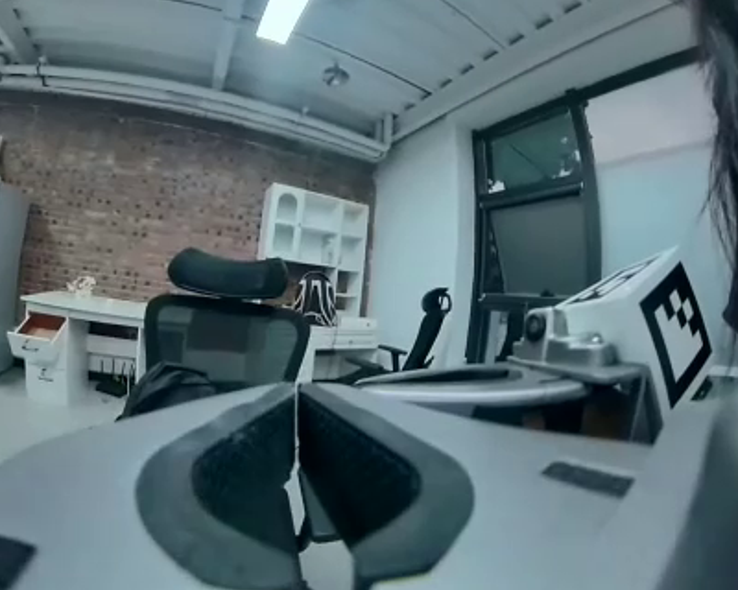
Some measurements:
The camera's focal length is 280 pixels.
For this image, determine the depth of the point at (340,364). I'd estimate 227 cm.
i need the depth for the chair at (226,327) The camera is 79 cm from the chair at (226,327).
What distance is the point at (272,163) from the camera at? About 232 cm from the camera.
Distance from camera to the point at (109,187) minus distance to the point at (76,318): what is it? It's 36 cm farther away.
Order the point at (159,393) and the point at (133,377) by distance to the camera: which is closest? The point at (159,393) is closer to the camera.
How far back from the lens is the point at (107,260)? Estimated at 159 cm.
